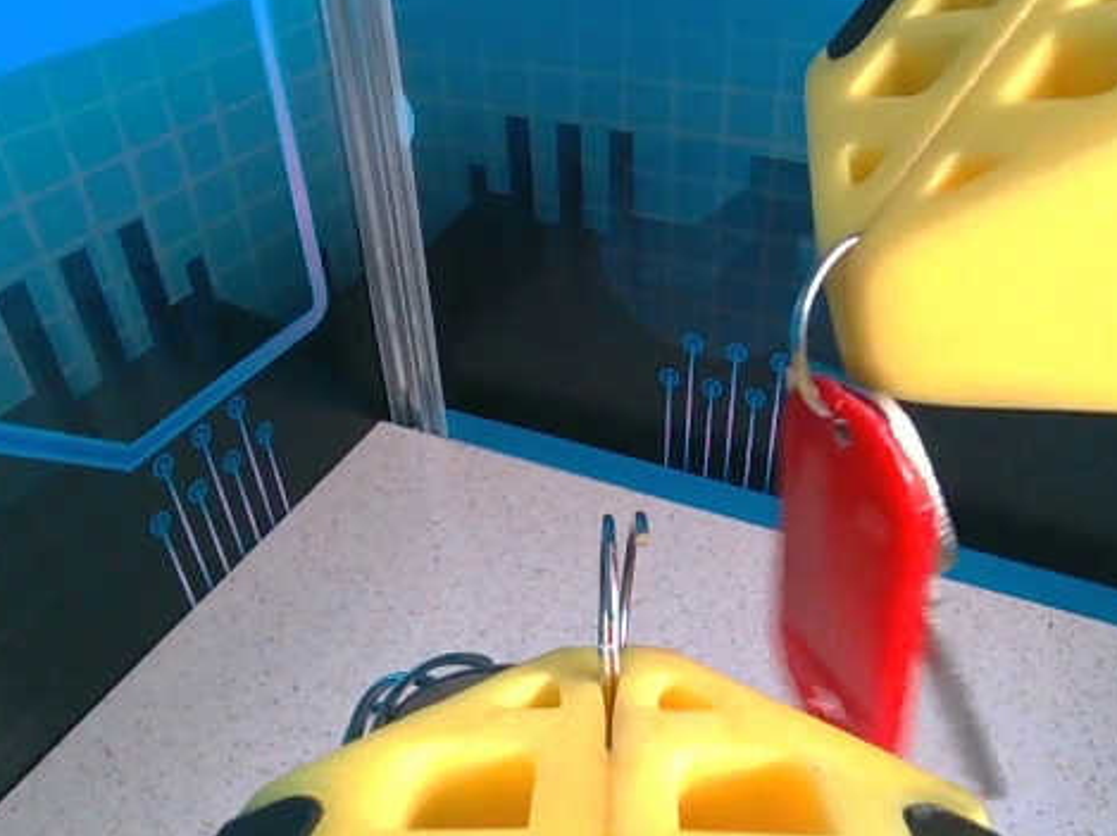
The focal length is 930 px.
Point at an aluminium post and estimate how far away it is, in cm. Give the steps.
Location: (360, 103)
Opposite edges: (339, 117), (407, 106)
Size in the image = √((407 − 339)² + (117 − 106)²) = 69 px
True size ≈ 5.4 cm
Depth = focal length × true size / size in the image = 930 × 5.4 / 69 = 72.8 cm
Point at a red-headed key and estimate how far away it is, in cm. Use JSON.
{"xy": [860, 565], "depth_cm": 8.9}
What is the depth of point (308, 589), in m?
0.714
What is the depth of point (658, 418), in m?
0.812
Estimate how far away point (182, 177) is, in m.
0.609
